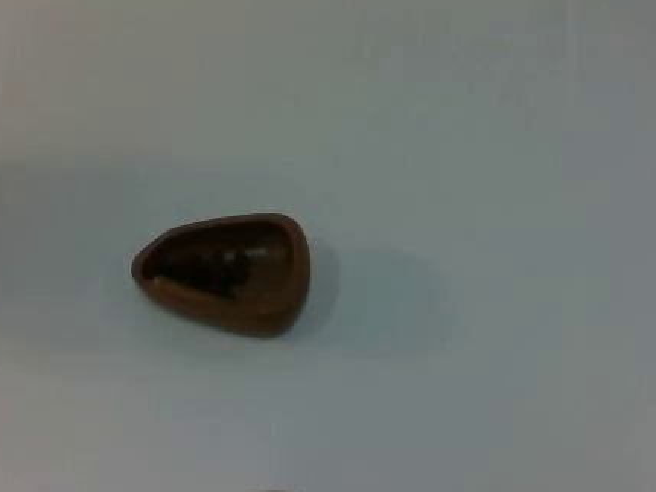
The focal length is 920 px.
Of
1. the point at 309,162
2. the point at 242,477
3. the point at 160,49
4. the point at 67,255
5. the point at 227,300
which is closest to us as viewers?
the point at 242,477

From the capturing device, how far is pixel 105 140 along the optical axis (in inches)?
23.48

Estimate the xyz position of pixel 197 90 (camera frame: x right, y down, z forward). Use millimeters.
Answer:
(-88, -104, 633)

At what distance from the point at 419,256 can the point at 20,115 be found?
279mm

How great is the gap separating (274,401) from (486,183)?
203mm

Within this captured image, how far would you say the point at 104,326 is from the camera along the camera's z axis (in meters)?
0.491

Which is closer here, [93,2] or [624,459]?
[624,459]

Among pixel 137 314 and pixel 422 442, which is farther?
pixel 137 314

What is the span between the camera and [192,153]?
23.19 inches

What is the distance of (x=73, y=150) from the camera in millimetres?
589

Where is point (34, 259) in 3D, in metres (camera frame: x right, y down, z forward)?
(-0.164, 0.008, 0.524)

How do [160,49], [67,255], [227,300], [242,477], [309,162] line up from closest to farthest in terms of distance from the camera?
[242,477]
[227,300]
[67,255]
[309,162]
[160,49]

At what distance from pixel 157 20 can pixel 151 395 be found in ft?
1.090

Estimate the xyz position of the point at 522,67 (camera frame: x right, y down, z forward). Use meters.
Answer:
(0.135, -0.123, 0.654)

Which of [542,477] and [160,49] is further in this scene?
[160,49]

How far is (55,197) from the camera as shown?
56.0 cm

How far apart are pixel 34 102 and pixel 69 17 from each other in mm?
99

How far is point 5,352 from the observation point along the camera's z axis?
1.571ft

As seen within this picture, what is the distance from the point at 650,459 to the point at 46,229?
35.1cm

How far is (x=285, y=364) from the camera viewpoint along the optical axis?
1.556 feet

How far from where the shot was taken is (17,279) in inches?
20.25

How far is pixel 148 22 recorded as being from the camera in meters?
0.689

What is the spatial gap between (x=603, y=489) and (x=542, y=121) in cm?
27.1
